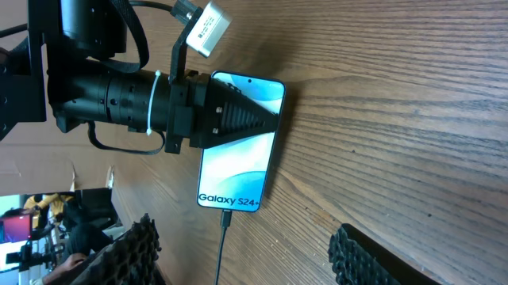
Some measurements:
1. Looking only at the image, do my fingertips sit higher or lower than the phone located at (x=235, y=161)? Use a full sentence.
In the image, the fingertips appear lower than the phone located at (x=235, y=161).
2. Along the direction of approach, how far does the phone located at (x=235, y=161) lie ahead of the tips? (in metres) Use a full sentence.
For the fingertips to be even with the phone located at (x=235, y=161), the arm must advance 0.175 metres.
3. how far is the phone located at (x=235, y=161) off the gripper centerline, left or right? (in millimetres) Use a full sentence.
To line the gripper up with the phone located at (x=235, y=161), it needs to move 19 millimetres to the left.
